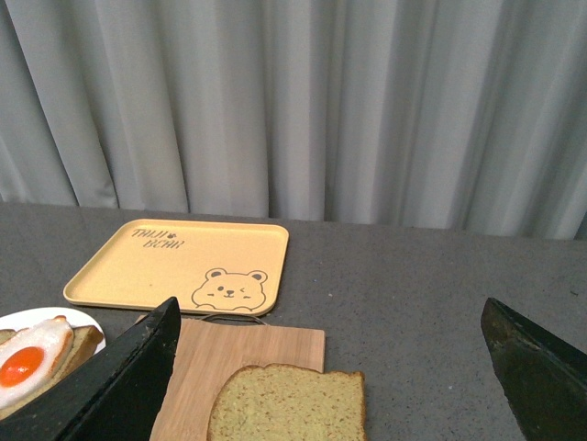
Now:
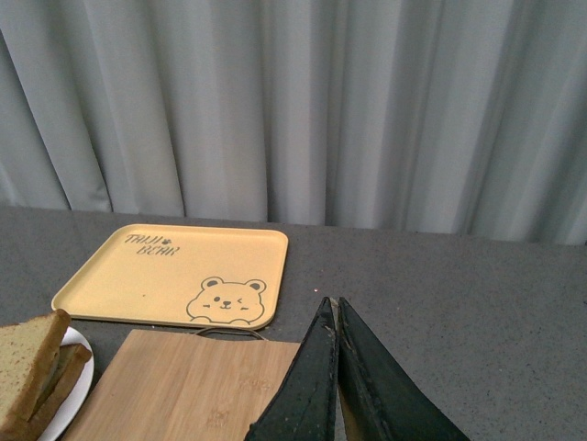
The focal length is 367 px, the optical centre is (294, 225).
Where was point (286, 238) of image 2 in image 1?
[287, 232]
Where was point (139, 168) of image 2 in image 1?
[146, 165]
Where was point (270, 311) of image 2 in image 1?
[271, 300]
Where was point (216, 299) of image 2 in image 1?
[220, 288]
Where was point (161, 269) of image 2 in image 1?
[167, 261]
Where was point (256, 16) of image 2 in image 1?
[258, 20]
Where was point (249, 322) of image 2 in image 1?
[251, 309]
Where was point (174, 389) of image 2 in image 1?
[181, 368]
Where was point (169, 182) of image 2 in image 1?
[174, 179]
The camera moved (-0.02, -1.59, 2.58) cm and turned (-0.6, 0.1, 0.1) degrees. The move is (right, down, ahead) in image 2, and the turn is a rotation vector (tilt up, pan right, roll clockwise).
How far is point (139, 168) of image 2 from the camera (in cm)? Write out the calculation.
Same point in image 1: (146, 165)
Lens distortion: small
Without the rotation = (146, 165) rotated by (0.6, -0.1, -0.1) degrees = (145, 161)
Parallax in y = 161 - 168 = -7 px, too small to triangulate
Depth ~ 65.9 cm
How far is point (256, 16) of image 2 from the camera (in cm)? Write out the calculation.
Same point in image 1: (258, 20)
Lens distortion: small
Without the rotation = (258, 20) rotated by (0.6, -0.1, -0.1) degrees = (257, 15)
Parallax in x = 257 - 256 = 1 px, too small to triangulate
Depth ~ 53.5 cm
